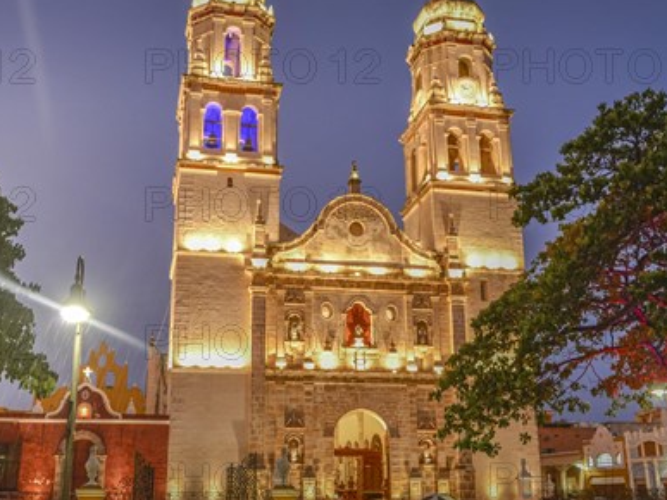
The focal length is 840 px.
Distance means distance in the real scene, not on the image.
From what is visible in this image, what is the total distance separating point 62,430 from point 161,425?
3528 mm

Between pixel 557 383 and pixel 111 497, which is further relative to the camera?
pixel 111 497

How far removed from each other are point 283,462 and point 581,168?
31.8 feet

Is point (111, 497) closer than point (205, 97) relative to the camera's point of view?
Yes

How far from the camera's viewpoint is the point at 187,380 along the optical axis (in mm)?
31336

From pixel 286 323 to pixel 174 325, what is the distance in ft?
14.4

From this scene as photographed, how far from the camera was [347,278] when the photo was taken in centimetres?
3393

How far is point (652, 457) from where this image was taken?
143 feet

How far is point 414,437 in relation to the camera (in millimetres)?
32475

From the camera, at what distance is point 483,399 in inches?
609

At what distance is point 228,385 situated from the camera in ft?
104

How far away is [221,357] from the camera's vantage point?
32.1 m

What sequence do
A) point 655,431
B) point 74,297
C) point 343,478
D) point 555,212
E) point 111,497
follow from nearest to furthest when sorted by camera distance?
1. point 74,297
2. point 555,212
3. point 111,497
4. point 343,478
5. point 655,431

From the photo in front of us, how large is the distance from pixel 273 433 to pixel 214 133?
506 inches

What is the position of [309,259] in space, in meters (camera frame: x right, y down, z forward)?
(-0.99, 0.39, 34.30)

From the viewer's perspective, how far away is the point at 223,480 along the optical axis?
30.7m

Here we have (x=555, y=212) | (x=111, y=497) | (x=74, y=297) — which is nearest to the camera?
(x=74, y=297)

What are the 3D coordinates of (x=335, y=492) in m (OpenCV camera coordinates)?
(0.06, 9.17, 31.63)

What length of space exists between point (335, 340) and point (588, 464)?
22.7 meters

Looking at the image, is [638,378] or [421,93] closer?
[638,378]

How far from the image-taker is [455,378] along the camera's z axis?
16149 mm

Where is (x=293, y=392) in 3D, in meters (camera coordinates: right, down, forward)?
(-1.53, 5.46, 32.06)

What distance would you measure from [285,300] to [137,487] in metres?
14.7
